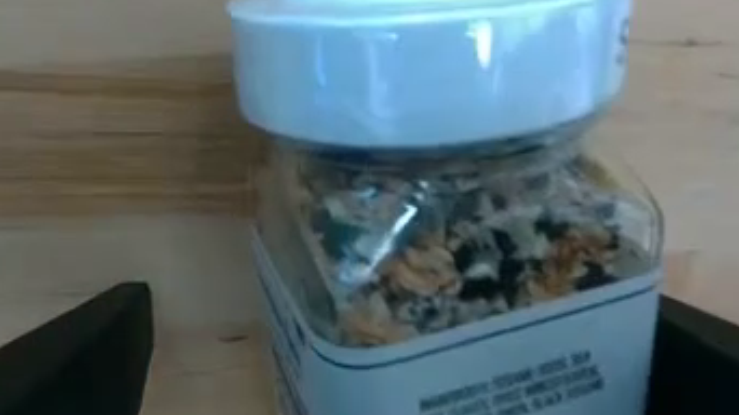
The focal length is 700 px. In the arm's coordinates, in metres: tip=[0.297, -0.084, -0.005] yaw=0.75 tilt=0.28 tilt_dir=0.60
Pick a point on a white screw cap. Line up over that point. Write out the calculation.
White screw cap: at (431, 39)
Going straight down, the gripper lands at: (370, 308)
Error right in the picture ~ -0.007 m (measured in the arm's xy plane; from this camera angle, the point appears right of the landing spot)
Error up in the picture ~ 0.048 m
Picture right, in the arm's axes = (cos(yaw), sin(yaw)) = (cos(0.75), sin(0.75)) = (0.732, 0.682)
Picture up, in the arm's axes = (-sin(yaw), cos(yaw)) = (-0.682, 0.732)
Move = error right * picture right + error up * picture up = -0.007 * (0.732, 0.682) + 0.048 * (-0.682, 0.732) = (-0.038, 0.030) m
Target = tip + move = (0.297, -0.084) + (-0.038, 0.030) = (0.259, -0.054) m
Length of the move = sqrt((-0.038)**2 + 0.030**2) = 0.048 m
Lined up before the move (within 0.02 m)? 0.048 >= 0.02, so no
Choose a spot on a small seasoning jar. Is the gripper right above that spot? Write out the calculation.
Small seasoning jar: at (452, 256)
Going straight down, the gripper lands at: (370, 308)
Error right in the picture ~ -0.003 m
Error up in the picture ~ 0.026 m
Picture right, in the arm's axes = (cos(yaw), sin(yaw)) = (cos(0.75), sin(0.75)) = (0.732, 0.682)
Picture up, in the arm's axes = (-sin(yaw), cos(yaw)) = (-0.682, 0.732)
Move = error right * picture right + error up * picture up = -0.003 * (0.732, 0.682) + 0.026 * (-0.682, 0.732) = (-0.020, 0.017) m
Target = tip + move = (0.297, -0.084) + (-0.020, 0.017) = (0.277, -0.067) m
Length of the move = sqrt((-0.020)**2 + 0.017**2) = 0.026 m
Lined up (within 0.02 m)? 0.026 >= 0.02, so no
